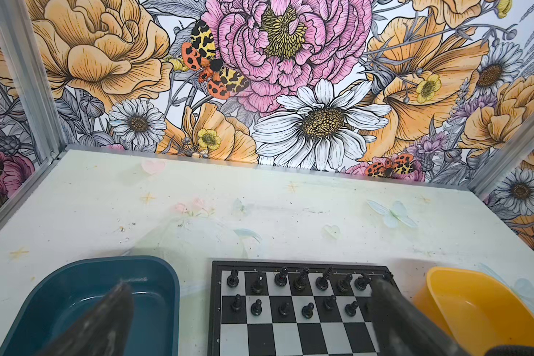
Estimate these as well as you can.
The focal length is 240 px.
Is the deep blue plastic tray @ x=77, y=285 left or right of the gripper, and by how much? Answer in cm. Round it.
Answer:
Left: 23 cm.
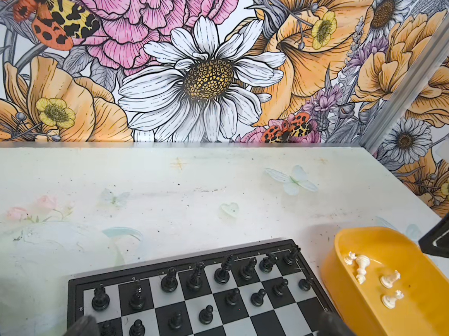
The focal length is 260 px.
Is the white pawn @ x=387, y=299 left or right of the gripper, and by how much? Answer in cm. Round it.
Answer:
Right: 27 cm.
